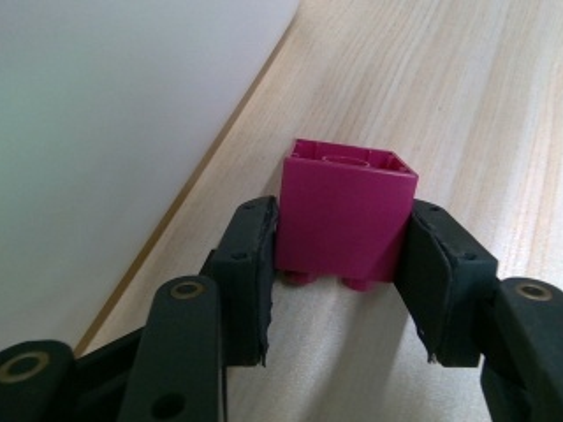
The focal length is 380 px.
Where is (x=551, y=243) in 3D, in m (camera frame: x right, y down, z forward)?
(0.084, 0.010, 0.112)

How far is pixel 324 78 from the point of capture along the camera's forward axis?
0.138m

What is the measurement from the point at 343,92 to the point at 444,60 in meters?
0.043

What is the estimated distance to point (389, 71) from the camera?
139 millimetres

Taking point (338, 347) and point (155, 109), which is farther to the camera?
point (338, 347)

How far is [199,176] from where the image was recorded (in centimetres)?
12.2

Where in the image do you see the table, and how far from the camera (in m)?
(549, 132), 0.128 m

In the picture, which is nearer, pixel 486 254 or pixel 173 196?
pixel 486 254

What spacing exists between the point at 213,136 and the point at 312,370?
69mm

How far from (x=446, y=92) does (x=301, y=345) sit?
102mm

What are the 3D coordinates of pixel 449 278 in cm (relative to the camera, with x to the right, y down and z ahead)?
(3.0, 1.2, 6.6)

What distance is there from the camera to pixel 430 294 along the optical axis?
0.074m

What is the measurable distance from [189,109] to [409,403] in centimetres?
9.1

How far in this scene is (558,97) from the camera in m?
0.134

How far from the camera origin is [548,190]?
0.119 meters

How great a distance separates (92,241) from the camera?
80 millimetres

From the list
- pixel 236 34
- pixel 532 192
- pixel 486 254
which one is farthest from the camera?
pixel 532 192

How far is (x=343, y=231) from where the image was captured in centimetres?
8.4
